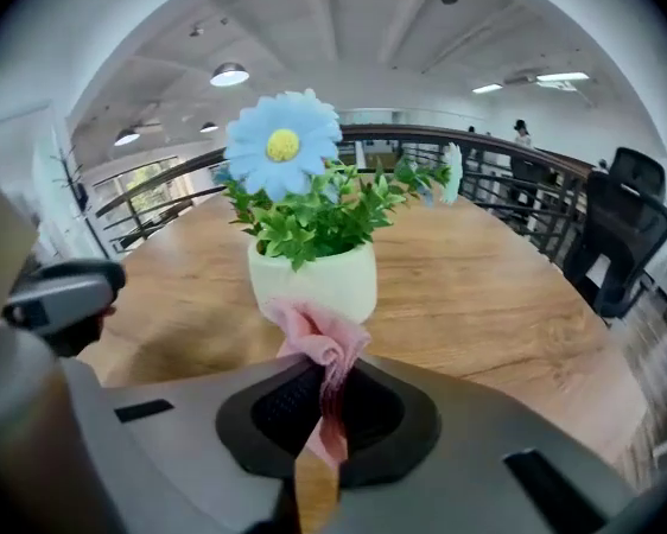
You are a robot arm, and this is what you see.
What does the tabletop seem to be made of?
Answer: Wood
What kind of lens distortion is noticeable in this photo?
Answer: Wide-angle fisheye curving
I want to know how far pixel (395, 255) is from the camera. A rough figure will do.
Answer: about 10 inches
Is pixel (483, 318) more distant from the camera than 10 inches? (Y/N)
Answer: N
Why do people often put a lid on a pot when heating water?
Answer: A lid keeps the heat in, so the water boils faster.
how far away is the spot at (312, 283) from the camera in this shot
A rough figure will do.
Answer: about 5 inches
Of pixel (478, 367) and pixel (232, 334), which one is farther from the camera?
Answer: pixel (232, 334)
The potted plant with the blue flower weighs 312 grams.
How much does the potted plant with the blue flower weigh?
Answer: 312 grams
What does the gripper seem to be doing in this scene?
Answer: Holding a pink cloth, perhaps to wipe
